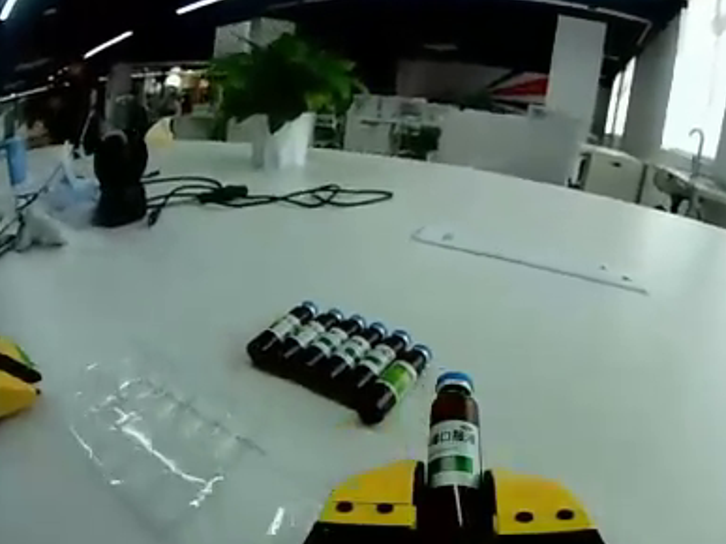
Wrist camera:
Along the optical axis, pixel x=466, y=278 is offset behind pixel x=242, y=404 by 16.8 cm.
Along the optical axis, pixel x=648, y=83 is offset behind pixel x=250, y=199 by 324.9 cm.
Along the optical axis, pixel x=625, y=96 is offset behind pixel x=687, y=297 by 426.9 cm.
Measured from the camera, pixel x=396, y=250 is 46.8 cm away.
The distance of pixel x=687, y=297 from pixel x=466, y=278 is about 28.2 cm.
